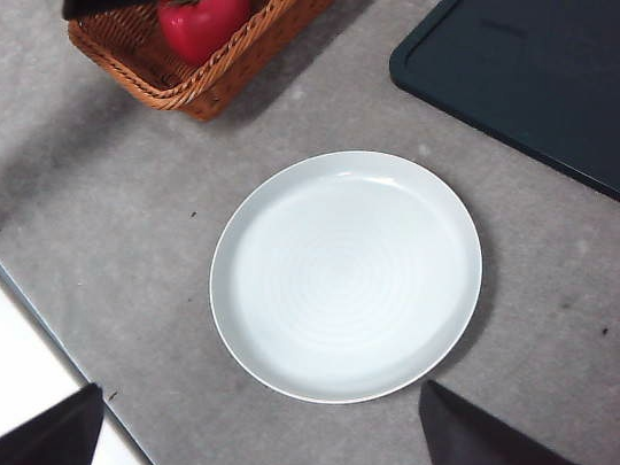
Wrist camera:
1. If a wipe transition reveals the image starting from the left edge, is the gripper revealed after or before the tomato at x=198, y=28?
after
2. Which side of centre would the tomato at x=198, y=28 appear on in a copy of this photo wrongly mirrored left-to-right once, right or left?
right
